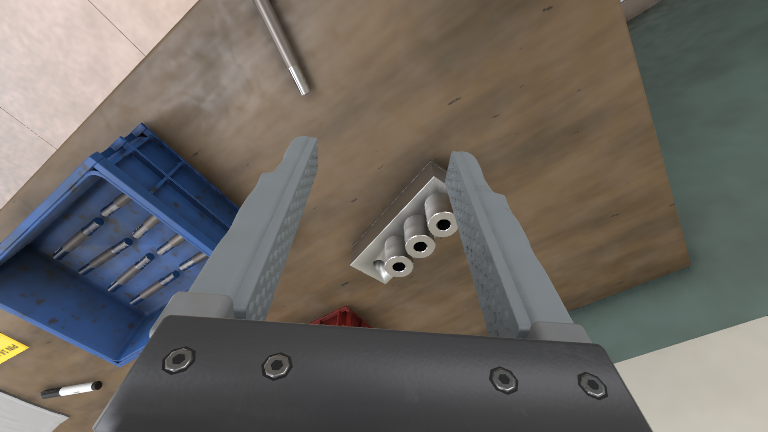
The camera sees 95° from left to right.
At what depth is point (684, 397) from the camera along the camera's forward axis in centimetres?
43.5

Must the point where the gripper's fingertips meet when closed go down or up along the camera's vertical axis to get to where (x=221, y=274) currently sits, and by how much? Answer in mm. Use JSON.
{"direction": "down", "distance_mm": 40}

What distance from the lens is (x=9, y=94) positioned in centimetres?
127.3

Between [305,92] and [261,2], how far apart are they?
8.6cm

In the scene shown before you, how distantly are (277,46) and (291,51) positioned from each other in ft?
0.045

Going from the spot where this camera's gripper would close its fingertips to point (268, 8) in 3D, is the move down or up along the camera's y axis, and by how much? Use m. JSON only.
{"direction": "up", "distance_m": 0.166}

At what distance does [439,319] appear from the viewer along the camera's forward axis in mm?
604

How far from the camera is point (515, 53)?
0.358 metres

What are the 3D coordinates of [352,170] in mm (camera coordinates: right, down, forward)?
(-39, -57, 437)

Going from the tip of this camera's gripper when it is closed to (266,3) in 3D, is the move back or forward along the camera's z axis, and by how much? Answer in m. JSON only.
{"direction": "forward", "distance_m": 0.157}

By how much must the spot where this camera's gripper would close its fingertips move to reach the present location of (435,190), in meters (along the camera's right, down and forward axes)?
(0.059, -0.003, 0.234)

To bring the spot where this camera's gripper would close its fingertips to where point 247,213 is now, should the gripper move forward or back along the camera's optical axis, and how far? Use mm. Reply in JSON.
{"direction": "back", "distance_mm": 61}

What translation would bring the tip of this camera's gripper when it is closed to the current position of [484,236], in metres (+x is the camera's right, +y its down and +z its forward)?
(0.032, 0.033, -0.057)

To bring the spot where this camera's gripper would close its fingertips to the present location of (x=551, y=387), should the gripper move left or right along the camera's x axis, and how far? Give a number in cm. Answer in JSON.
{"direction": "right", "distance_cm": 2.8}

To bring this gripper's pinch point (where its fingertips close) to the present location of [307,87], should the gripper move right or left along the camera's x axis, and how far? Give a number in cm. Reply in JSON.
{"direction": "left", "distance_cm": 8.0}

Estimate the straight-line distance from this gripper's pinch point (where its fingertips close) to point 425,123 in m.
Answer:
0.253

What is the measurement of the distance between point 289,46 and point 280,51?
1.0cm

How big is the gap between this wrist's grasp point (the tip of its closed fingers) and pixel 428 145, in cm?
26.3

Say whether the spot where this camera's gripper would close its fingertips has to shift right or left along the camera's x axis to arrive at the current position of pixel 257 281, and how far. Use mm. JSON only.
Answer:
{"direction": "left", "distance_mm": 30}

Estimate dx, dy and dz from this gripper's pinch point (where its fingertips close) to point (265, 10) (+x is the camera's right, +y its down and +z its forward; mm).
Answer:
(-110, -164, 159)
